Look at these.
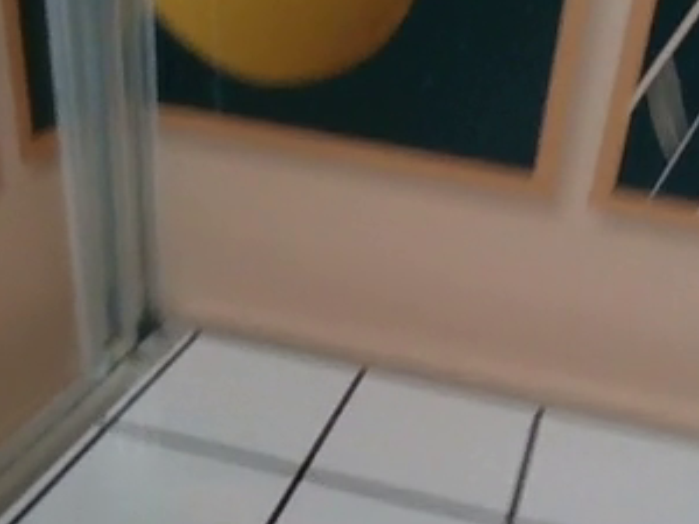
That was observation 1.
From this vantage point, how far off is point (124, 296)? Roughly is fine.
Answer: 22 in.
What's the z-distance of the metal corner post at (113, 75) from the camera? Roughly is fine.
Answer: 21 in.
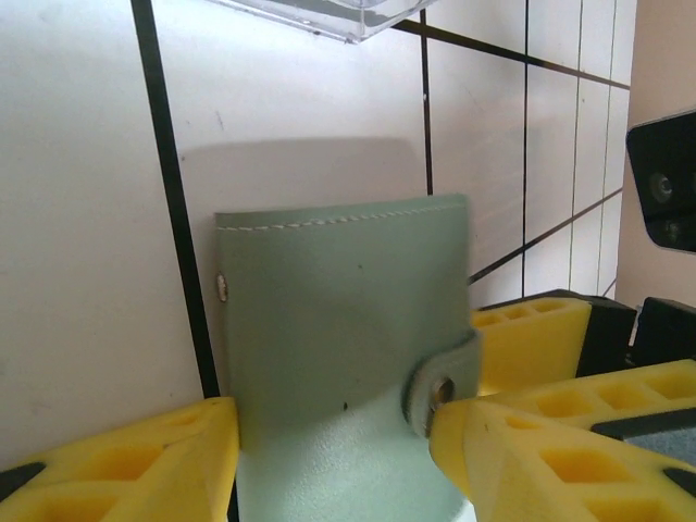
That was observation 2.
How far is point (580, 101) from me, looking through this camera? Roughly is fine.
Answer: 12 in.
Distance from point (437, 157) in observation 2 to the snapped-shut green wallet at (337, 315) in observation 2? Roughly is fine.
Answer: 4 in.
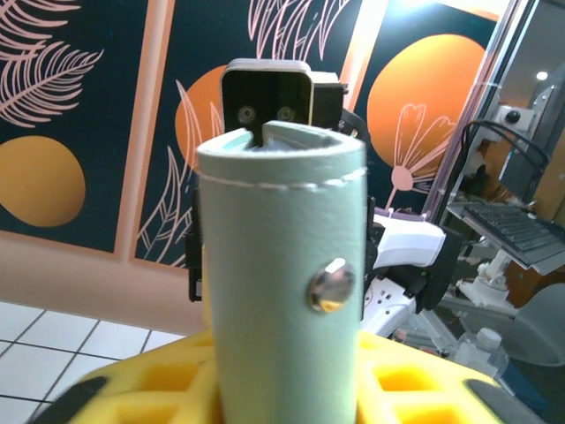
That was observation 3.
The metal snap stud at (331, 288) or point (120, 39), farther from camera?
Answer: Point (120, 39).
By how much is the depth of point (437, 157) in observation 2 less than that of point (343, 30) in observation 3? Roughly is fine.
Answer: 18 in.
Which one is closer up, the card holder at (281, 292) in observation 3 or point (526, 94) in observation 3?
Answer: The card holder at (281, 292) in observation 3.
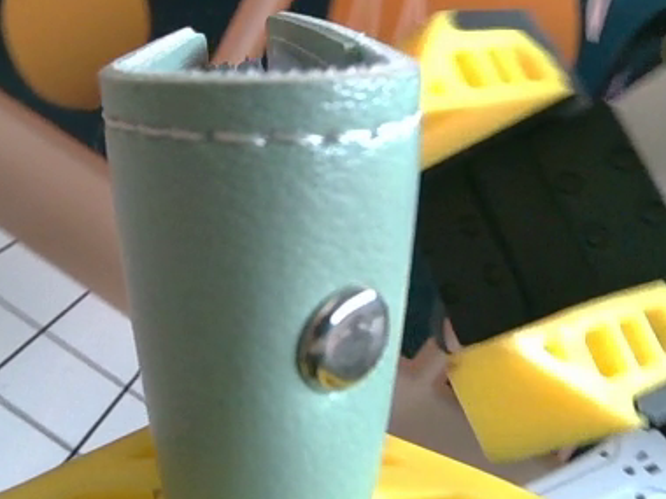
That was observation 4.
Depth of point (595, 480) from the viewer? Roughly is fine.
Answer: 19 in.
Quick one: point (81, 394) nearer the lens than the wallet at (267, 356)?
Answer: No.
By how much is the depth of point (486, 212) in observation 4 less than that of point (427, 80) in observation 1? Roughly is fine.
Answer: 11 in.
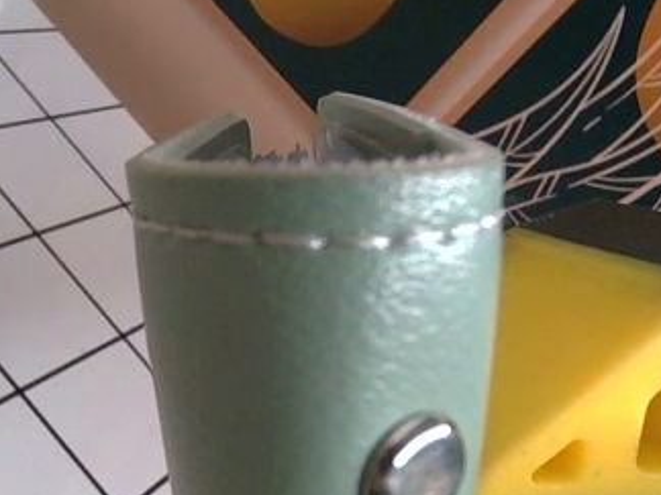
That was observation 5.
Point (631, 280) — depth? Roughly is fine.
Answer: 4 in.
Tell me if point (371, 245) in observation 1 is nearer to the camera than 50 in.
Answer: Yes.
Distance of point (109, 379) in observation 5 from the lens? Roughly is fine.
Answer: 21 in.
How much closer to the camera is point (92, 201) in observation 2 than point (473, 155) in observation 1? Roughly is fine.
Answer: 16 in.
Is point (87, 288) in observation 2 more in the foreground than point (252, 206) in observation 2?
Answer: Yes.
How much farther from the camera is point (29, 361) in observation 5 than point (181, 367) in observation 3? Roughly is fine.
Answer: 17 in.
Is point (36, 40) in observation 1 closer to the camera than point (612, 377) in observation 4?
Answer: No.
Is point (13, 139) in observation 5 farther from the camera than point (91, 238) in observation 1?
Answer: Yes.
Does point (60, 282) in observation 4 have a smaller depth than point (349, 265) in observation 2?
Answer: No.
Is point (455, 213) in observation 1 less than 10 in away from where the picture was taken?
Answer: No.
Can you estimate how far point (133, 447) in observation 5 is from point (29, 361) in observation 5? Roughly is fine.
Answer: 3 in.
